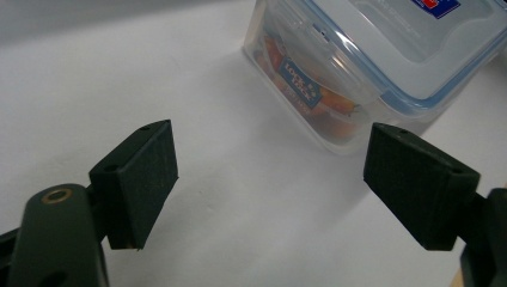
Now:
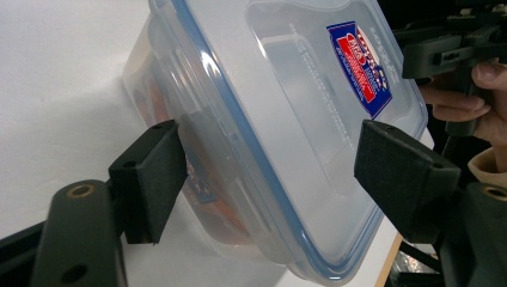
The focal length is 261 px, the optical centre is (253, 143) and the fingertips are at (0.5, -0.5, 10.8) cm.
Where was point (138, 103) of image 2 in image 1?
[257, 59]
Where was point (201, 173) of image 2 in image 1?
[308, 80]
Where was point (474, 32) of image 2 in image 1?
out of view
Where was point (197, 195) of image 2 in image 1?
[308, 103]
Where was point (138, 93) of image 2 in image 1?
[256, 52]
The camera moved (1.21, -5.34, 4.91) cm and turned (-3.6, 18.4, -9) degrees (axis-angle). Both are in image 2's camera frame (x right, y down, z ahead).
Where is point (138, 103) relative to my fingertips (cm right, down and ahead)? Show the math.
Same point in image 1: (257, 59)
Lens distortion: small
Corrected for the turn = (257, 59) rotated by (3.6, -18.4, 9) degrees = (186, 32)
Disparity in y = 32 - 103 = -71 px
Pixels from centre = 32 - 143 = -111 px
Depth = (focal length × move down - pixels from centre × move ahead) / disparity = (261 × (-5.34) - (-111) × 4.91) / (-71) = (-1393.74 - (-545.01)) / (-71) = -848.73 / (-71) = 12.0 cm
Right of the camera = (x - centre x) × depth / focal length = (138 - 253) × 12.0 / 261 = -5.3 cm
Down from the camera = (y - centre y) × depth / focal length = (103 - 143) × 12.0 / 261 = -1.8 cm
Offset = (right, down, depth) - fingertips = (-5.3, -1.8, 12.0) - (0.5, -0.5, 10.8) = (-5.8, -1.3, 1.2) cm
Between the fingers? no
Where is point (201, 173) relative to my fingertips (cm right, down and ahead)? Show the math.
Same point in image 1: (308, 80)
Lens distortion: small
Corrected for the turn = (308, 80) rotated by (3.6, -18.4, 9) degrees = (234, 67)
Disparity in y = 67 - 173 = -106 px
Pixels from centre = 67 - 143 = -76 px
Depth = (focal length × move down - pixels from centre × move ahead) / disparity = (261 × (-5.34) - (-76) × 4.91) / (-106) = (-1393.74 - (-373.16)) / (-106) = -1020.58 / (-106) = 9.6 cm
Right of the camera = (x - centre x) × depth / focal length = (201 - 253) × 9.6 / 261 = -1.9 cm
Down from the camera = (y - centre y) × depth / focal length = (173 - 143) × 9.6 / 261 = 1.1 cm
Offset = (right, down, depth) - fingertips = (-1.9, 1.1, 9.6) - (0.5, -0.5, 10.8) = (-2.4, 1.6, -1.2) cm
Between the fingers? maybe
